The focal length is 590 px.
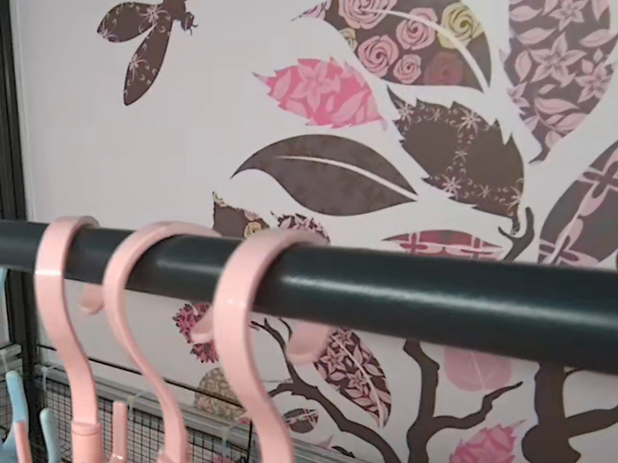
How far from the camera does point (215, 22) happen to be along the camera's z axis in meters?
0.607

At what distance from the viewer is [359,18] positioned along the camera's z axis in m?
0.557

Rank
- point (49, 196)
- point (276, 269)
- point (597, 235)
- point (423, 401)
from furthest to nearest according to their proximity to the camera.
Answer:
point (49, 196)
point (423, 401)
point (597, 235)
point (276, 269)

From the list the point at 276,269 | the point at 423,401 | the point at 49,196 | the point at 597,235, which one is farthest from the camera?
the point at 49,196

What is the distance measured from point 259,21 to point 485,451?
400 millimetres

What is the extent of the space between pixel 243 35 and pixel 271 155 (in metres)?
0.105

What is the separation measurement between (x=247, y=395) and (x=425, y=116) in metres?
0.417

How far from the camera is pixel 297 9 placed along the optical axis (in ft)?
1.891

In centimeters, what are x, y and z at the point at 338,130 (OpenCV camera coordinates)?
(1.7, -7.9, 57.7)

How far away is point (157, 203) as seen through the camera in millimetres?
664

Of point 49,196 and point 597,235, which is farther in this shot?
point 49,196

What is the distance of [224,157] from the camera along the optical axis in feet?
2.050

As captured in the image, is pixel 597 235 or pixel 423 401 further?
pixel 423 401

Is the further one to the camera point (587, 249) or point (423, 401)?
point (423, 401)

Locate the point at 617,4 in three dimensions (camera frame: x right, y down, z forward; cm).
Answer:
(17.6, -12.6, 49.8)

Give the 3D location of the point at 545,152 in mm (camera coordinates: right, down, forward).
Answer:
(151, -47, 527)

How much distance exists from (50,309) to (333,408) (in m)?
0.472

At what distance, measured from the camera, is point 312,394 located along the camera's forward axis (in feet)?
2.059

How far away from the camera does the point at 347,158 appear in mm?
580

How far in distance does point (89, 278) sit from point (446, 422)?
46.1 centimetres

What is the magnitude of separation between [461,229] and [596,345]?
427mm

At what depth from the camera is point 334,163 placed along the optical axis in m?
0.584

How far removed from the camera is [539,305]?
5.39 inches
